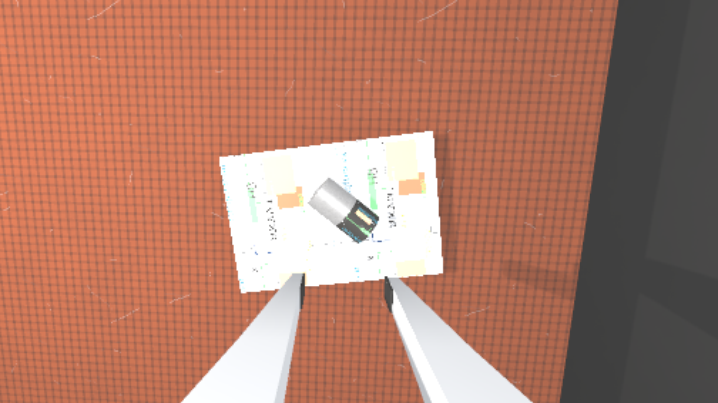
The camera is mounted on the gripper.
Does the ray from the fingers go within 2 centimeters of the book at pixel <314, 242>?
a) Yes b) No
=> b
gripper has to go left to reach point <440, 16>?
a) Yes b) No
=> b
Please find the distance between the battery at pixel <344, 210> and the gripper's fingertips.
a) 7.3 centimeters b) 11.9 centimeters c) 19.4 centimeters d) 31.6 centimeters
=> b
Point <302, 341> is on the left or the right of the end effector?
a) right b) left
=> b
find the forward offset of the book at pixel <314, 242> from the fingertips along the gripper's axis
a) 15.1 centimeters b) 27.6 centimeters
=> a
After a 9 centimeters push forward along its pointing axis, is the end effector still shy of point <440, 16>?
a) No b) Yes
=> b
